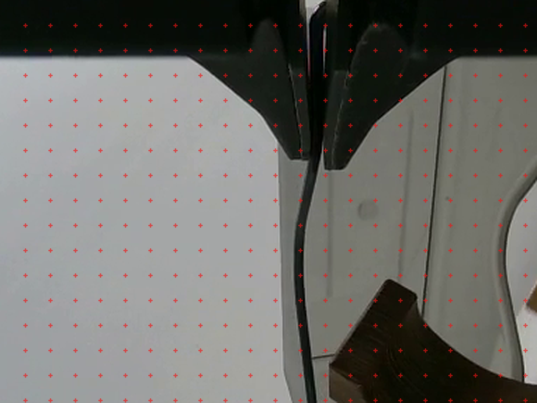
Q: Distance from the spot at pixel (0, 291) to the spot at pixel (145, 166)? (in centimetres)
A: about 24.3 cm
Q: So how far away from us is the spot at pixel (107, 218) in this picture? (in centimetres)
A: about 74.9 cm
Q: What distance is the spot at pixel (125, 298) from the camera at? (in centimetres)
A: about 68.6 cm
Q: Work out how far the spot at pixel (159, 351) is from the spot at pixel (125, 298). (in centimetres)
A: about 8.4 cm
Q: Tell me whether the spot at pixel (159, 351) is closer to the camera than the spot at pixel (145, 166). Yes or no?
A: yes
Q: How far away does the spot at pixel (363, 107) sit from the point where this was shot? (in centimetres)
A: about 9.8 cm
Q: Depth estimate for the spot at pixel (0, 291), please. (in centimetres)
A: about 70.7 cm
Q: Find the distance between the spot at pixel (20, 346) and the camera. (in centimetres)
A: about 66.8 cm
